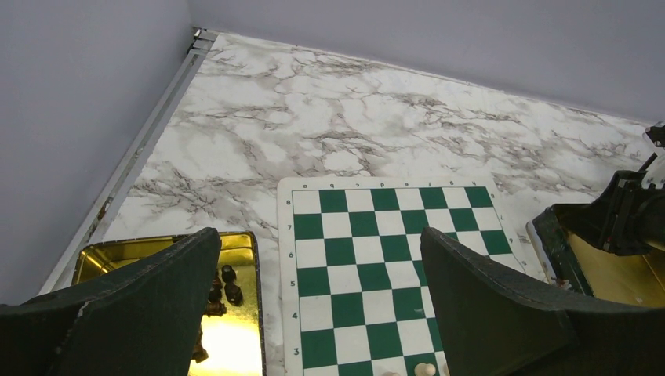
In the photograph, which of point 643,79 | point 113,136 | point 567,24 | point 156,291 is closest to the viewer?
point 156,291

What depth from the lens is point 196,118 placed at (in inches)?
20.12

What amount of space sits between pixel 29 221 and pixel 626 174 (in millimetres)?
663

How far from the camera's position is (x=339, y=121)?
55.1 cm

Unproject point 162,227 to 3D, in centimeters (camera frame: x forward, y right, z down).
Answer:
(41.1, -21.0, 4.3)

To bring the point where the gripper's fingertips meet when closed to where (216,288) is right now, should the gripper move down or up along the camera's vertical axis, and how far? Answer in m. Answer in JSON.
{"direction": "down", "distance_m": 0.086}

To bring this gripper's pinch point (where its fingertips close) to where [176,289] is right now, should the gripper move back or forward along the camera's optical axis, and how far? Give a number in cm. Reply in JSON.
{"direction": "back", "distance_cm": 4.3}

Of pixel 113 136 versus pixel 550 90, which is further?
pixel 550 90

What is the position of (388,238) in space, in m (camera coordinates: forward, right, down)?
(0.448, 0.070, 0.061)

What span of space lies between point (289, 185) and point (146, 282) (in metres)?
0.383

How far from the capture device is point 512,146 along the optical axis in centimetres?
58.2

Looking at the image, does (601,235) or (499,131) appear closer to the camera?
(601,235)

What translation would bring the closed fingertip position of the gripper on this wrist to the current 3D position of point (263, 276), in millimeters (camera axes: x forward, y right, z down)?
(247, -78, 80)

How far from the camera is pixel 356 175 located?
49.7 cm

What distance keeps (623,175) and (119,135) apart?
25.68 inches

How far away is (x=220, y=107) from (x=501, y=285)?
52.2 cm

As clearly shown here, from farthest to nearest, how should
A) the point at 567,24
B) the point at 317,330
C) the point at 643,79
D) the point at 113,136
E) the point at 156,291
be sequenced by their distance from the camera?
1. the point at 643,79
2. the point at 567,24
3. the point at 113,136
4. the point at 317,330
5. the point at 156,291

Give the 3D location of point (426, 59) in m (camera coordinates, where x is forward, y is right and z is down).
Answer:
(0.653, 0.176, -0.256)

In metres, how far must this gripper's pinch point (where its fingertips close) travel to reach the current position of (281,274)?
0.269

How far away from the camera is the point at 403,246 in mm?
445

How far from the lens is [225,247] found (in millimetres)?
385

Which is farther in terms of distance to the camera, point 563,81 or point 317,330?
point 563,81

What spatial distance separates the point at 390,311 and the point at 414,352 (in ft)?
0.164

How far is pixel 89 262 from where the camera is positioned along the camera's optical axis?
1.103ft

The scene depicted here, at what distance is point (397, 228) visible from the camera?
45.9 cm

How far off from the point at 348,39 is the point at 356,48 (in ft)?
0.074

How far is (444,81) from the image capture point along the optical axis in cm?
65.2
